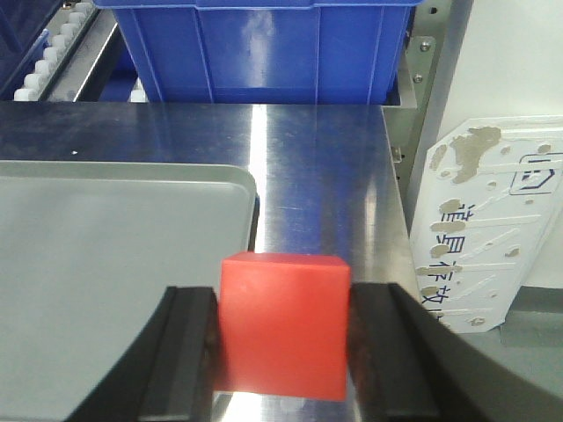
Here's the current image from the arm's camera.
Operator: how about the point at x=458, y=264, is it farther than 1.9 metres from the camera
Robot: No
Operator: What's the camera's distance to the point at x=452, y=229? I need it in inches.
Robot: 38 inches
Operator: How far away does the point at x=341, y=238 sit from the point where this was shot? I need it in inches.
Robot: 15 inches
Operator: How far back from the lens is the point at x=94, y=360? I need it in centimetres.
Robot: 30 centimetres
